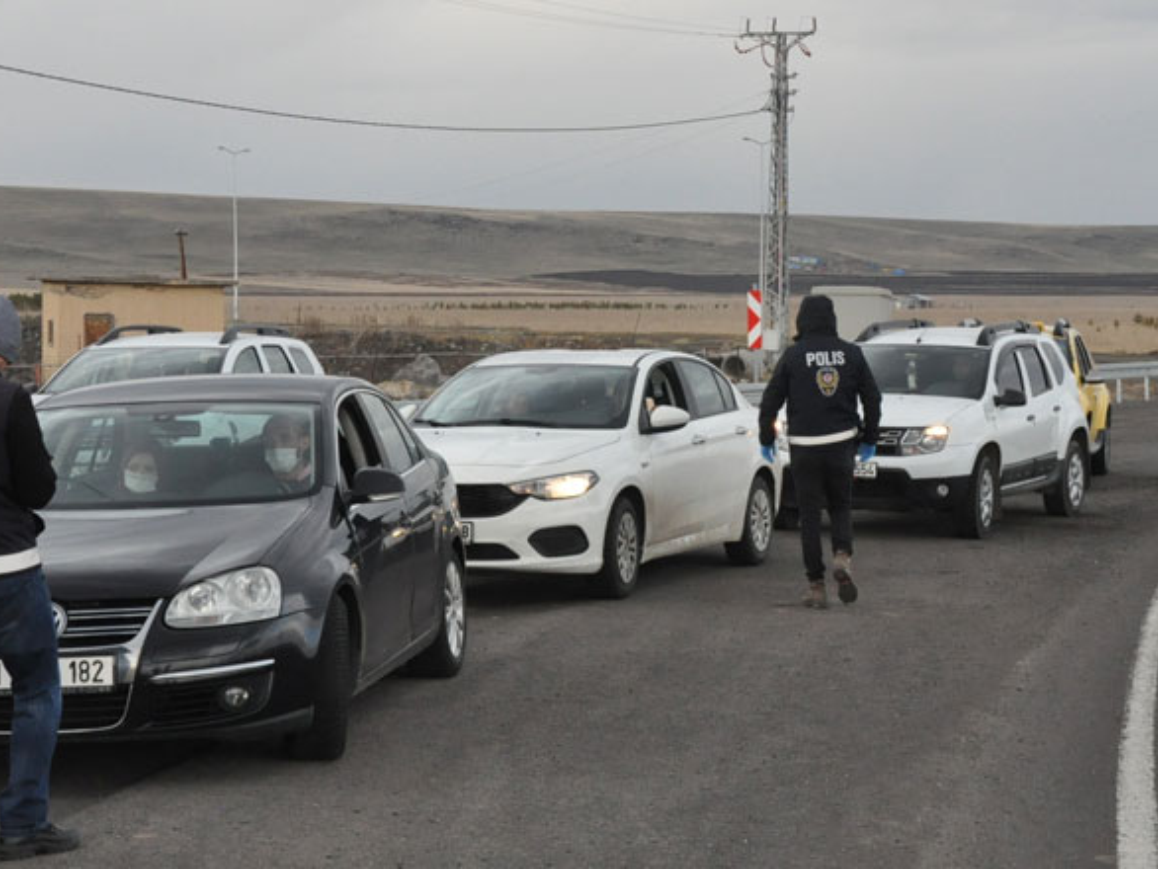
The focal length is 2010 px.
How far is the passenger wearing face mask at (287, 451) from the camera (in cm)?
850.0
